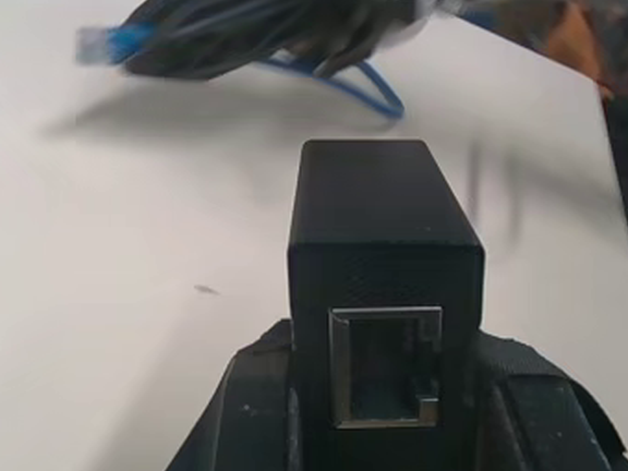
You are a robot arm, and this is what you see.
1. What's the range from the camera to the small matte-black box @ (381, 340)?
76 millimeters
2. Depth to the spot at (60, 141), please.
263 millimeters
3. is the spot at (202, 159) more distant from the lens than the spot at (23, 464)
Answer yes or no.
Yes
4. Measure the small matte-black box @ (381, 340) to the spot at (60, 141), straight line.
216 millimeters
